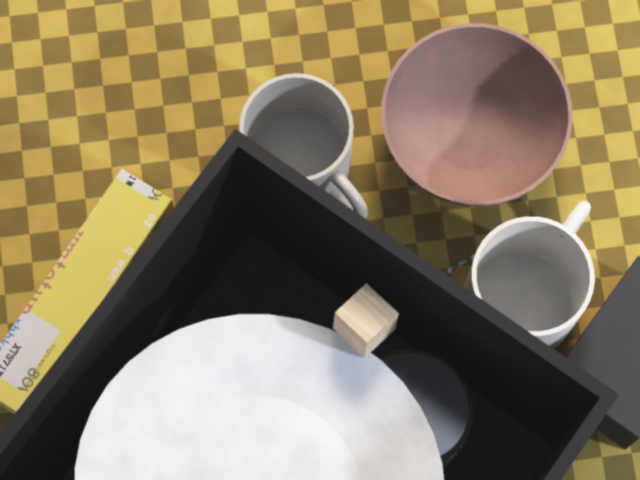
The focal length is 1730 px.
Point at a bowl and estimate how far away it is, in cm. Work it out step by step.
Pixel: (476, 114)
Edge pixels: (381, 115), (571, 115)
Size in pixels = 571 - 381 = 190 px
Real size ≈ 14.3 cm
Depth = focal length · real size / size in pixels = 1730 · 14.3 / 190 = 130.2 cm
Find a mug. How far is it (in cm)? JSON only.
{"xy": [306, 131], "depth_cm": 135.9}
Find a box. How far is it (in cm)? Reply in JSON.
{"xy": [616, 356], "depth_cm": 125.8}
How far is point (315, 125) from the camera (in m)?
1.360
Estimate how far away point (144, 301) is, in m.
1.167
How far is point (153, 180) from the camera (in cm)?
135.2
